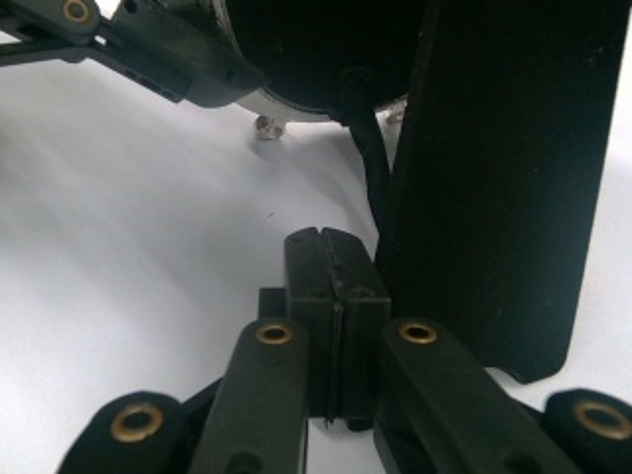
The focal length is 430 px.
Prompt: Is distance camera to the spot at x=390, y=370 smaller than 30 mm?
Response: no

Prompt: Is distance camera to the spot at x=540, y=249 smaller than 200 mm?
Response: yes

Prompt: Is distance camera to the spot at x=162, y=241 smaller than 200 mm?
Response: yes

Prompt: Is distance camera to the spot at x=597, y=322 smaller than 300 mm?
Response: yes

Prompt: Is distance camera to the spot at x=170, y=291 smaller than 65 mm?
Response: no

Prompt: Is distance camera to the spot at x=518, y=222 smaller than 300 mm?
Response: yes

